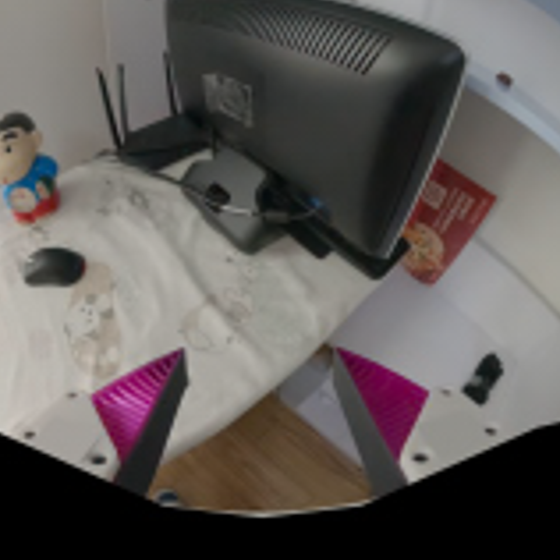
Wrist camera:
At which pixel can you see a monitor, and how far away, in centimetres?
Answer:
column 299, row 76, 27 centimeters
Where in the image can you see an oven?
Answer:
Not in the image
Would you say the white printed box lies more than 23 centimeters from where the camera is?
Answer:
No white printed box visible
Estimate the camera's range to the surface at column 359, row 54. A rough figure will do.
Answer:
22 centimeters
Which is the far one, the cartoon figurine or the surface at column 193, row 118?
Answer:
The surface at column 193, row 118
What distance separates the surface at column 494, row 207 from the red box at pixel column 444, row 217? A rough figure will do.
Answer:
13 centimeters
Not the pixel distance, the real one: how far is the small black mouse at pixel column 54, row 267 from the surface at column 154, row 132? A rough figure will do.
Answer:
40 centimeters
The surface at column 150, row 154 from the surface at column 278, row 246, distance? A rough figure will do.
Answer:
35 centimeters
